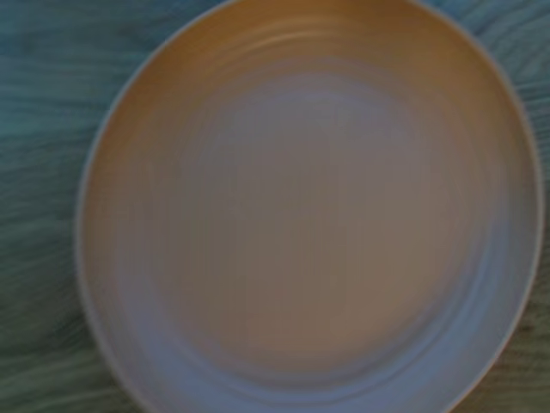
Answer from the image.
- Estimate depth: the surface at x=311, y=244. Report lengths in inches. Answer in JSON.
- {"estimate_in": 10}
- Tell me the distance from the viewpoint to the plate at x=302, y=215. Report lengths in inches. Answer in JSON.
- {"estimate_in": 10}
- What's the camera's distance to the surface at x=526, y=63, in inches? Answer in JSON.
- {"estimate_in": 10}
- Say the depth of the surface at x=259, y=268. Report lengths in inches. Answer in JSON.
- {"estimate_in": 10}
- Does the surface at x=77, y=25 fall at a range of less than 5 inches from the camera? Answer in JSON.
- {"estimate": false}
